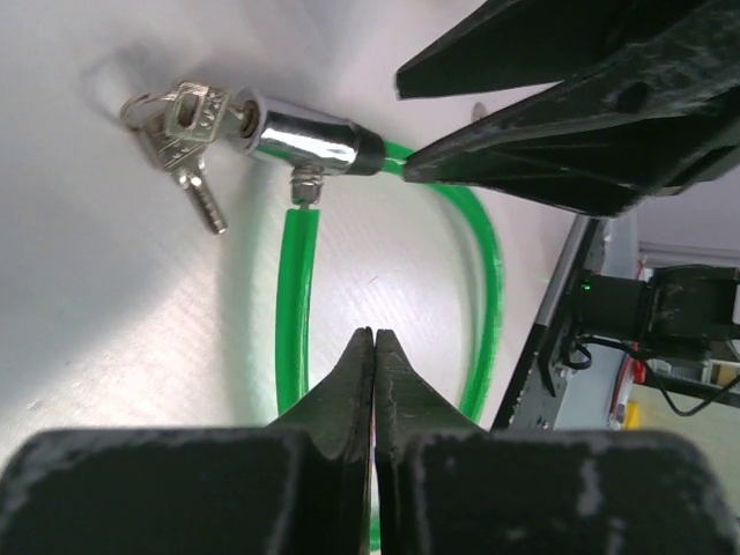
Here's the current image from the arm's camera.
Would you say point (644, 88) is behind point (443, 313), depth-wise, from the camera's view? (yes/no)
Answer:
No.
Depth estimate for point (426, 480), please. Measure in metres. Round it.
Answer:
~0.03 meters.
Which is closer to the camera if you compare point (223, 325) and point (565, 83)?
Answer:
Point (565, 83).
